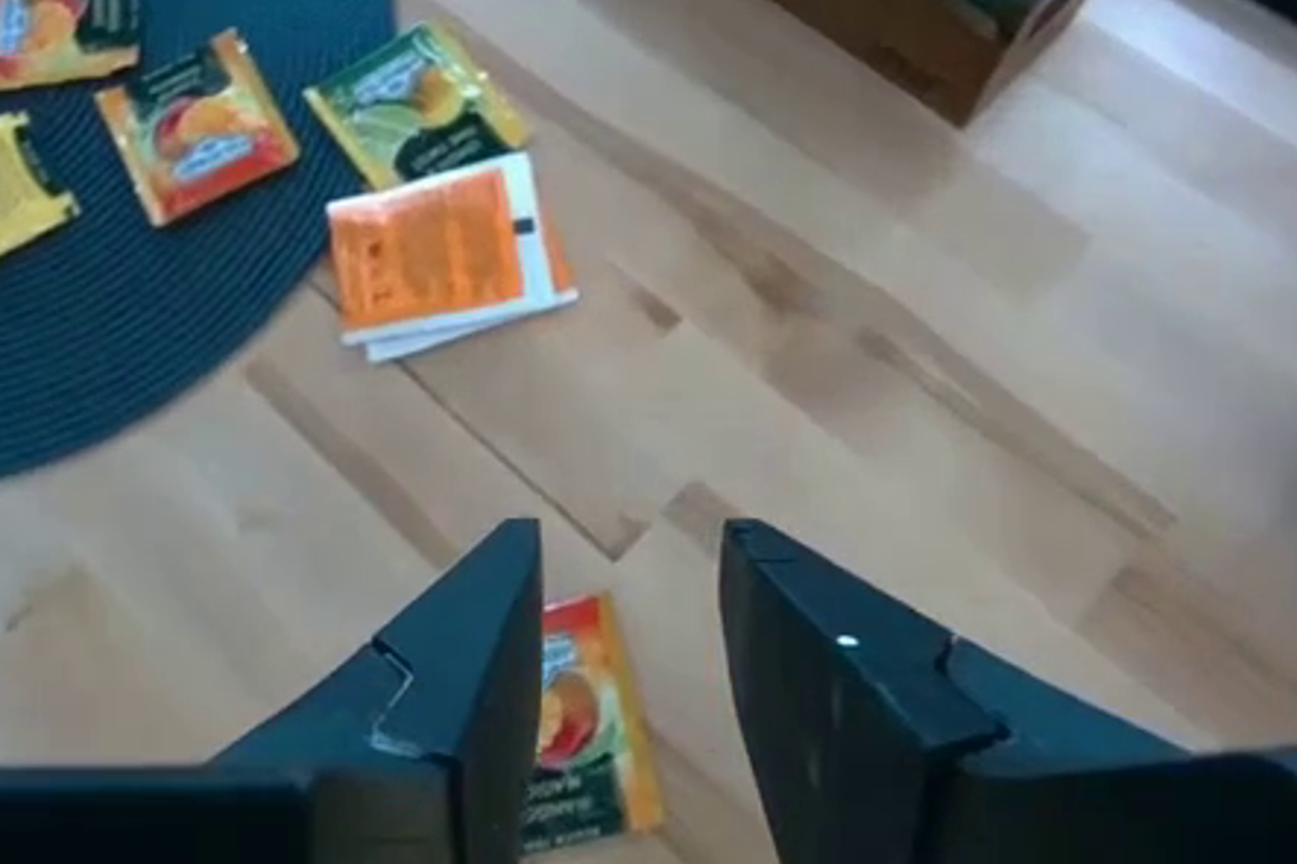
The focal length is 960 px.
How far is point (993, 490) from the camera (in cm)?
33.4
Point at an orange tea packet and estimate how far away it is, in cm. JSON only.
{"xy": [572, 721], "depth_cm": 31.3}
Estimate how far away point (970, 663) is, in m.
0.072
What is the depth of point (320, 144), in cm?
39.7
